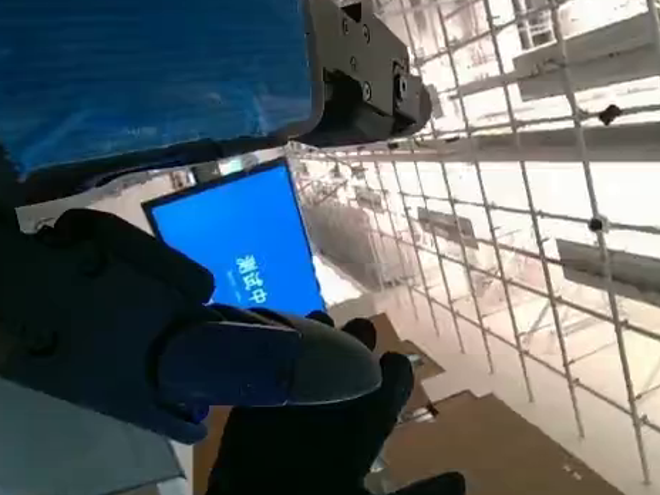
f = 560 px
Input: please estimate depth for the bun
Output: Bun not found
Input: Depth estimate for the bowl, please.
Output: No bowl in view
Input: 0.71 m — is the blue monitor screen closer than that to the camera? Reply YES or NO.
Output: NO
